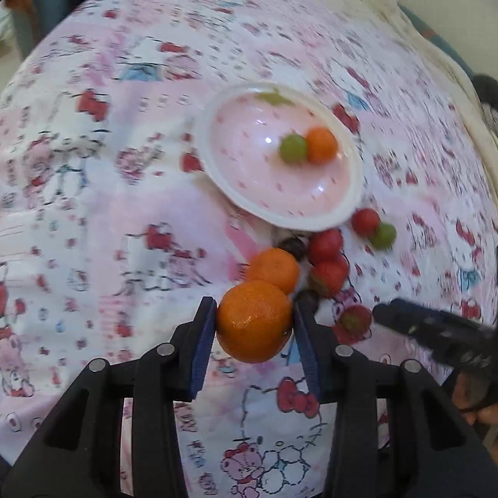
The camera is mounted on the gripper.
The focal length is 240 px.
For the pink strawberry-print plate near <240, 128> and the orange near <253, 317>, which is farther from the camera?
Answer: pink strawberry-print plate
How much is the width of the orange near <253, 317> in cm? Roughly is fine. Just the number.
Answer: 4
distance from the green fruit near <294, 146> to the pink strawberry-print plate near <240, 128> in cm? Roughly is fine. Just the number.
Answer: 6
